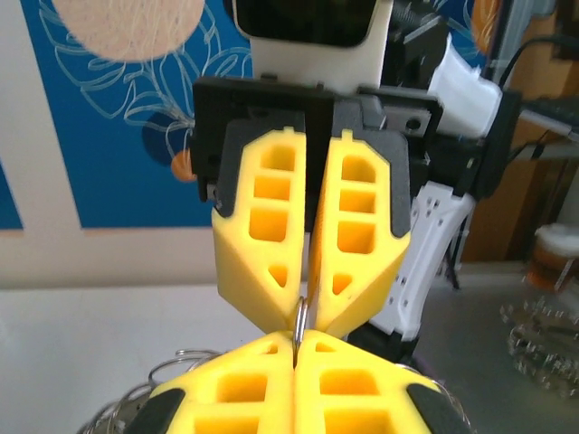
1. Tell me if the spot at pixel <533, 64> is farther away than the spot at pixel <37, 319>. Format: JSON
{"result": true}
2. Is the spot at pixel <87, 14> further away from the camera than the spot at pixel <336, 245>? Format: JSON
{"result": true}
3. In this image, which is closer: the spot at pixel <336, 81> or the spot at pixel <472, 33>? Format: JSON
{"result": "spot at pixel <336, 81>"}
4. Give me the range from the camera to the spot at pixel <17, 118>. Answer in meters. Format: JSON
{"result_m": 0.621}
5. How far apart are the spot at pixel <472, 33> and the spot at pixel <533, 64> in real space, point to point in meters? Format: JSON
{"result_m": 0.315}
